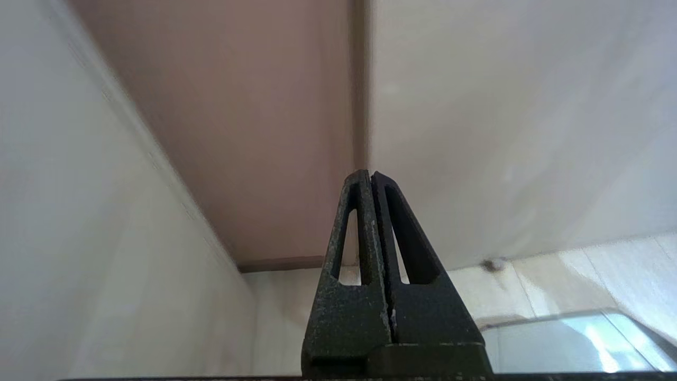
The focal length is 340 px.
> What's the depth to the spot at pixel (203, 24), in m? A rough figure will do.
0.40 metres
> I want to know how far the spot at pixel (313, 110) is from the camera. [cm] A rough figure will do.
51 centimetres
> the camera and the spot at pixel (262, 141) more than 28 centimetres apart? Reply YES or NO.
YES
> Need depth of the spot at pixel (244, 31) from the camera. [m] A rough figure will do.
0.41 metres
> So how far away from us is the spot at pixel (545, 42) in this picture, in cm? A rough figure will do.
38 centimetres
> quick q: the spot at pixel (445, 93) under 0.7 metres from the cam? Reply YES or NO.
YES
